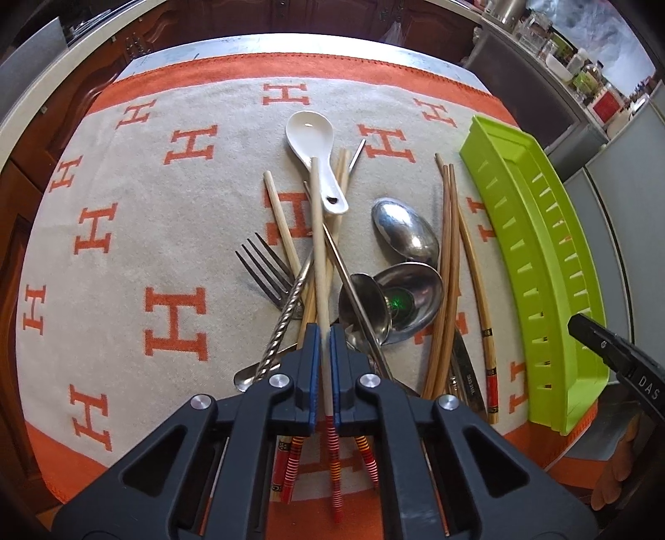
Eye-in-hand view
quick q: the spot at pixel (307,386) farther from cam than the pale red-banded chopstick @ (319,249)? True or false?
false
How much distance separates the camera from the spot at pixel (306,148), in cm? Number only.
18.9
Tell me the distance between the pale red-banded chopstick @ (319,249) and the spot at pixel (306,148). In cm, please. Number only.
9.8
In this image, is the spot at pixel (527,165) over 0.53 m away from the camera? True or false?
false
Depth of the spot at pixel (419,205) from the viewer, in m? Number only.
0.191
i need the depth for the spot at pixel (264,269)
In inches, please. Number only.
6.1
